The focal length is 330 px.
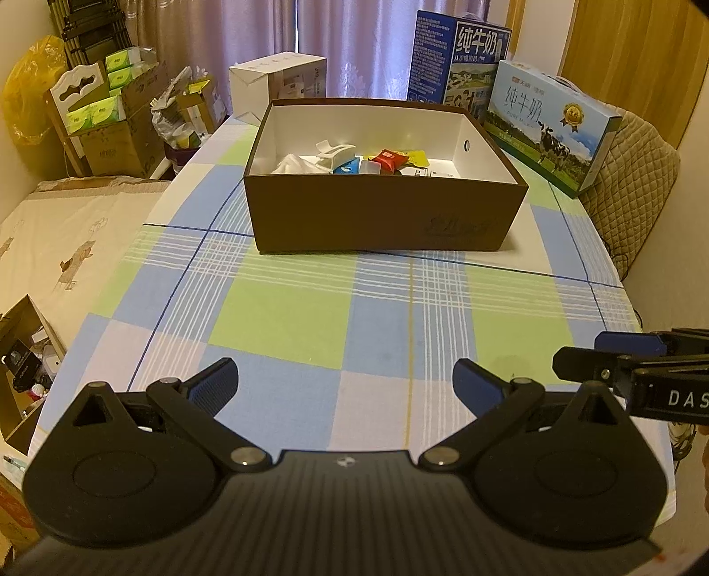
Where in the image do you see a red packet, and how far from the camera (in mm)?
(390, 158), 490 mm

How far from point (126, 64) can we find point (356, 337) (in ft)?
4.923

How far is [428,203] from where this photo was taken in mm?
374

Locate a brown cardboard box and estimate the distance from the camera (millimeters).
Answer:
(386, 213), 384 millimeters

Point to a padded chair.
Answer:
(638,177)

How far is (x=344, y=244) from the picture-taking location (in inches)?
16.69

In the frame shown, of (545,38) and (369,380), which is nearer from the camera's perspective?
(369,380)

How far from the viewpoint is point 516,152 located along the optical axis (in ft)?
2.086

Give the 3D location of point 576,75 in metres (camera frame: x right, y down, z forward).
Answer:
(0.550, -0.495, 0.531)

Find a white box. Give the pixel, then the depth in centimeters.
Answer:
[279, 84], 58.9 centimeters

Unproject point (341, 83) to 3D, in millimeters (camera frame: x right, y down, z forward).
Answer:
(-27, -985, 1425)

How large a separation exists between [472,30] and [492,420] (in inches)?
26.30

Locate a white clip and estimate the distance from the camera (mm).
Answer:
(335, 153), 511 mm

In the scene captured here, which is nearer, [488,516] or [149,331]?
[488,516]

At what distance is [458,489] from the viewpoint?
0.050m

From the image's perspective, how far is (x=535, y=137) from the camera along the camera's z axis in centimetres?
57.4

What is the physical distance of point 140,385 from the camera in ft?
0.967

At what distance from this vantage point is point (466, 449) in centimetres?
6.2

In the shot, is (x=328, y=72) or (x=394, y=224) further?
(x=328, y=72)

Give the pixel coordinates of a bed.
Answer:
(58, 239)

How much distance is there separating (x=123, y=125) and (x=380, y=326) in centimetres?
115.3

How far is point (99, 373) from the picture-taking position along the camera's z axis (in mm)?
294

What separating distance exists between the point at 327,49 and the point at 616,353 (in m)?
1.668
